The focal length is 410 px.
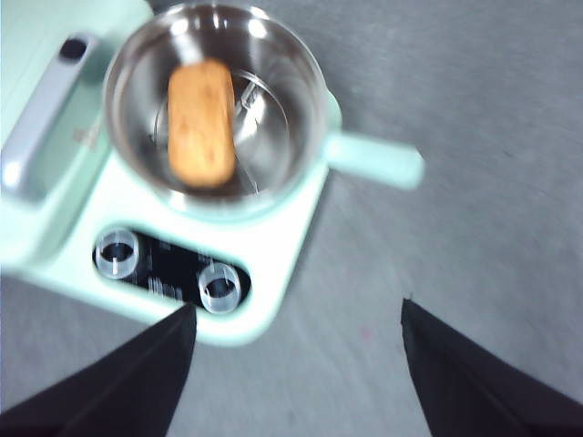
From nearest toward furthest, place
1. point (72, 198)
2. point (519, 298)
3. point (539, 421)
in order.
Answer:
1. point (539, 421)
2. point (72, 198)
3. point (519, 298)

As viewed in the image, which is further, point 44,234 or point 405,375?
point 405,375

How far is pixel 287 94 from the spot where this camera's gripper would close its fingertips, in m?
0.23

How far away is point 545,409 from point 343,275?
13.81 inches

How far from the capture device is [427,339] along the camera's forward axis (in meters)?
0.10

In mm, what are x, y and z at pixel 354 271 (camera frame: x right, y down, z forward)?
(57, 56, 421)

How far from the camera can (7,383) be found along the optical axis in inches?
14.31

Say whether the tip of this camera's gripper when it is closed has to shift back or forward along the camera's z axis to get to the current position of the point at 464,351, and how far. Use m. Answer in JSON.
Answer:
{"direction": "back", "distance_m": 0.033}

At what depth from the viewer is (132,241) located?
329mm

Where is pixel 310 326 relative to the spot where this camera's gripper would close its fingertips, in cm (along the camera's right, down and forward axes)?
(1.0, 7.9, 28.3)

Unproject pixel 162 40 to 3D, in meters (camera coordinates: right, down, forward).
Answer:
(-0.095, -0.124, 0.289)

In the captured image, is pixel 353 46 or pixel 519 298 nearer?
pixel 519 298

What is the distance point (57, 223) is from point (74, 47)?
131 mm

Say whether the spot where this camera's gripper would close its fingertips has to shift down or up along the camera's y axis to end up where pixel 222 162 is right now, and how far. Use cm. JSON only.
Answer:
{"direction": "up", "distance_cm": 6.9}

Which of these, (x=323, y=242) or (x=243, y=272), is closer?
(x=243, y=272)

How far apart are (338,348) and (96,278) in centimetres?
23.0

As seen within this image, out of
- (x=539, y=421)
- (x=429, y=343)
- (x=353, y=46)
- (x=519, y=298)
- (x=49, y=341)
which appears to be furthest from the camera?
(x=353, y=46)

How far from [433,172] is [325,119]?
0.679 ft

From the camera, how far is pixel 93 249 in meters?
0.34

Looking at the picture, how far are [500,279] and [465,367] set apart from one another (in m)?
0.40

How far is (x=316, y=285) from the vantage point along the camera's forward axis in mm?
414

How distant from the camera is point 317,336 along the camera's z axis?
0.41 m

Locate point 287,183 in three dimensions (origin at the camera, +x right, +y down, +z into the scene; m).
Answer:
(-0.008, -0.023, 0.281)

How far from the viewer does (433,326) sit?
10.3cm

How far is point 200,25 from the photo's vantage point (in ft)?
0.97

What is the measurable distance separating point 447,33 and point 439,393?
0.49 meters

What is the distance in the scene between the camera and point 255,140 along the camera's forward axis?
0.34 metres
